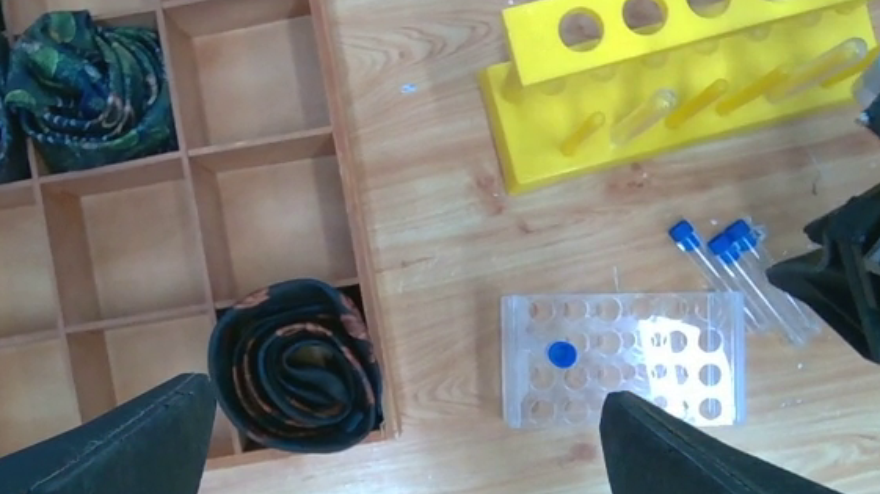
If the glossy yellow rack seen at (730, 63) gets towed away from the middle of the image, which side goes first, left or right?
right
If this photo were flipped horizontally, which side would the glossy yellow rack seen at (730, 63) be on, left or right?
left
